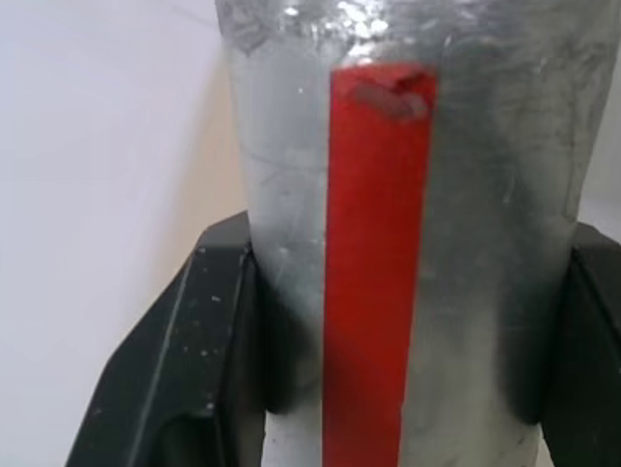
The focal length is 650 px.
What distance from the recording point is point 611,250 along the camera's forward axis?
7.8cm

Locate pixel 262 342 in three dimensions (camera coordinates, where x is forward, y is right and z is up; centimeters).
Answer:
(8.1, -0.6, -1.3)

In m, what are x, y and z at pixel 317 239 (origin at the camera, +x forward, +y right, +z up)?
(0.066, 0.001, -0.001)

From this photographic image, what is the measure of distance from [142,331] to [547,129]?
46 mm

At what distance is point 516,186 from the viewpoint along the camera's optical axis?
6.2 cm

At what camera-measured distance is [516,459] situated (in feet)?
0.281

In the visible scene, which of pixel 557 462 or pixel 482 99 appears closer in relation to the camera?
pixel 482 99

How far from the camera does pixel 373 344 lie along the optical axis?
7.0cm

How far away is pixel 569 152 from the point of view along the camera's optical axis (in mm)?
64

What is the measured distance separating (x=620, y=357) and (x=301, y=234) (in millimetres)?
34

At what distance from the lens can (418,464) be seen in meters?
0.079

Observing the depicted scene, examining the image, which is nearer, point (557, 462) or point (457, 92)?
point (457, 92)

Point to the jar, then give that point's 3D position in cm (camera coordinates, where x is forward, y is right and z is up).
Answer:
(416, 240), at (6.3, 1.0, -0.1)

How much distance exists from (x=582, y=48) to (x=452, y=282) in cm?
2.6

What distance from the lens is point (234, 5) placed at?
0.065 m

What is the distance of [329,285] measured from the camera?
0.224ft
